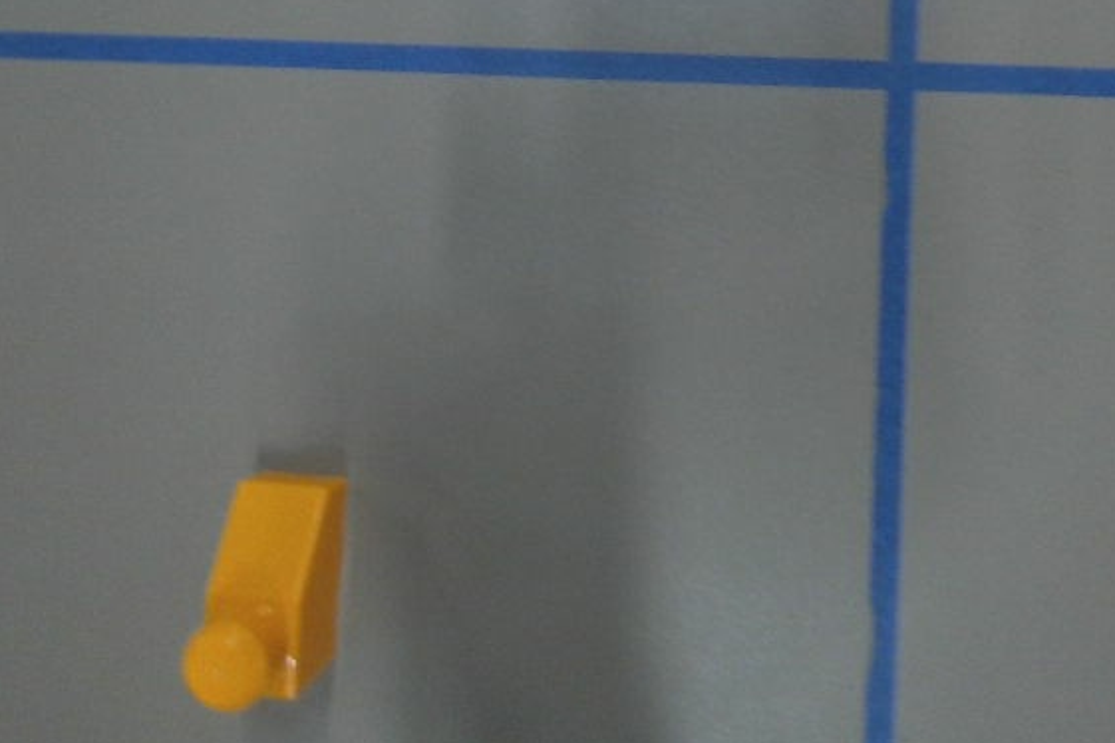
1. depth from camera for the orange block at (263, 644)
Roughly 28.7 centimetres.
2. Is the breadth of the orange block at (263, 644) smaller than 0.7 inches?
no
